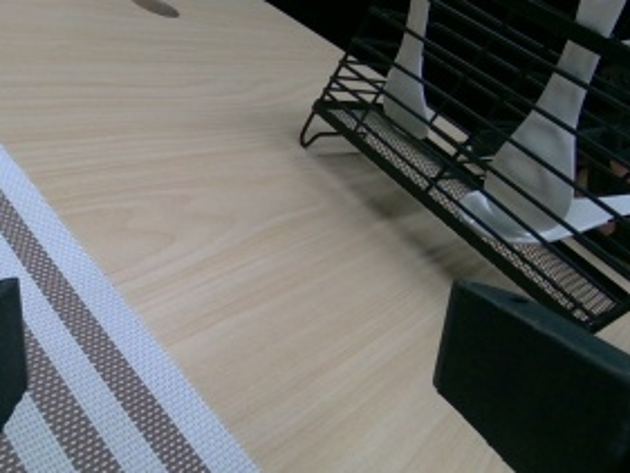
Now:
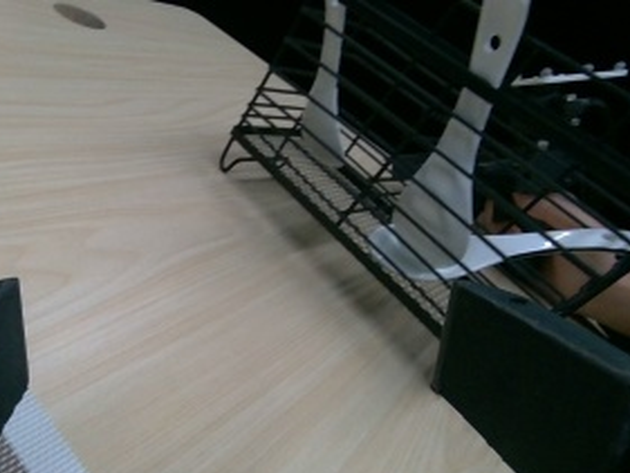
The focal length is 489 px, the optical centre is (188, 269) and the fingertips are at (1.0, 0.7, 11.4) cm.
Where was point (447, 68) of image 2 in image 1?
[549, 21]
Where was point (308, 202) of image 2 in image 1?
[394, 171]
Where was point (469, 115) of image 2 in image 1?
[574, 68]
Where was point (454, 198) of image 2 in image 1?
[556, 156]
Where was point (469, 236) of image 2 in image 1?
[573, 196]
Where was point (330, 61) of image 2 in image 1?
[417, 25]
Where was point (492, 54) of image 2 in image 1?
[601, 3]
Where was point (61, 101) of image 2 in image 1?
[148, 83]
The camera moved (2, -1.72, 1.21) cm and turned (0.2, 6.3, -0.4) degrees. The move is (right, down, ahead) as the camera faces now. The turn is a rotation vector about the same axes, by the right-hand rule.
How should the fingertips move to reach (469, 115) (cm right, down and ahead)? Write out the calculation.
In image 1: (574, 68)
Lens distortion: small
Without the rotation = (574, 68) rotated by (-0.2, -6.3, 0.4) degrees = (494, 87)
Parallax in y = 87 - 115 = -28 px
Pixels from centre = 87 - 269 = -182 px
Depth = (focal length * move down - pixels from centre * move ahead) / parallax = (489 * (-1.72) - (-182) * 1.21) / (-28) = (-841.08 - (-220.22)) / (-28) = -620.86 / (-28) = 22.2 cm
Right of the camera ≈ 12.9 cm
Down from the camera ≈ -7.1 cm
Offset = (right, down, depth) - fingertips = (12.9, -7.1, 22.2) - (1.0, 0.7, 11.4) = (11.9, -7.8, 10.8) cm
Is that point where the fingertips would close? no
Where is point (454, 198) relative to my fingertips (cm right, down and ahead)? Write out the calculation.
In image 1: (556, 156)
Lens distortion: small
Without the rotation = (556, 156) rotated by (-0.2, -6.3, 0.4) degrees = (478, 168)
Parallax in y = 168 - 198 = -30 px
Pixels from centre = 168 - 269 = -101 px
Depth = (focal length * move down - pixels from centre * move ahead) / parallax = (489 * (-1.72) - (-101) * 1.21) / (-30) = (-841.08 - (-122.21)) / (-30) = -718.87 / (-30) = 24.0 cm
Right of the camera = (x - centre x) * depth / focal length = (454 - 188) * 24.0 / 489 = 13.1 cm
Down from the camera = (y - centre y) * depth / focal length = (198 - 269) * 24.0 / 489 = -3.5 cm
Offset = (right, down, depth) - fingertips = (13.1, -3.5, 24.0) - (1.0, 0.7, 11.4) = (12.1, -4.2, 12.6) cm
Is that point where the fingertips would close? no
